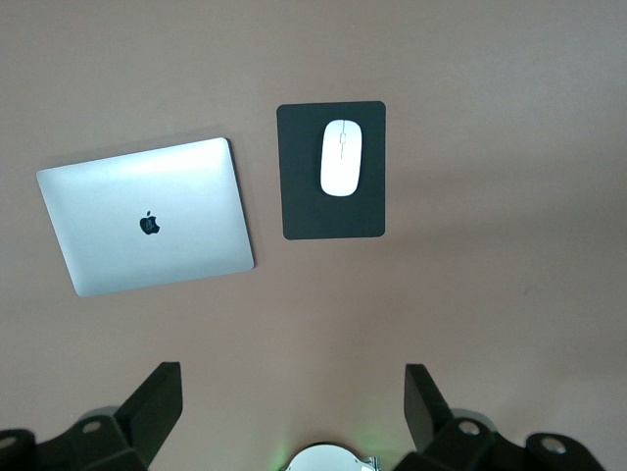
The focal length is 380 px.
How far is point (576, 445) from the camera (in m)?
0.10
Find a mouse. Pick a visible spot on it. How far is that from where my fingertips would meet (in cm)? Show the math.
Where the fingertips would meet: at (292, 383), depth: about 16.4 cm
Mouse: at (340, 166), depth: about 56.9 cm
Forward = object depth - fingertip depth = 56.9 - 16.4 = 40.5 cm
Right of the fingertips: about 4.6 cm
Down from the fingertips: about -17.2 cm
Straight-line distance = sqrt(forward^2 + right^2 + down^2) = sqrt(40.5^2 + 4.6^2 + (-17.2)^2) = 44.2 cm
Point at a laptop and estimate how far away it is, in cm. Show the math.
Pixel: (149, 218)
Edges: (56, 236), (240, 202)
Apparent size = sqrt((240 - 56)^2 + (236 - 202)^2) = 187 px
Physical size: about 30.6 cm
Distance from the camera = focal length * physical size / apparent size = 380 * 30.6 / 187 = 62.2 cm
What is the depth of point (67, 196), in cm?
59.3
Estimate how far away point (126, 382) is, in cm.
67.7
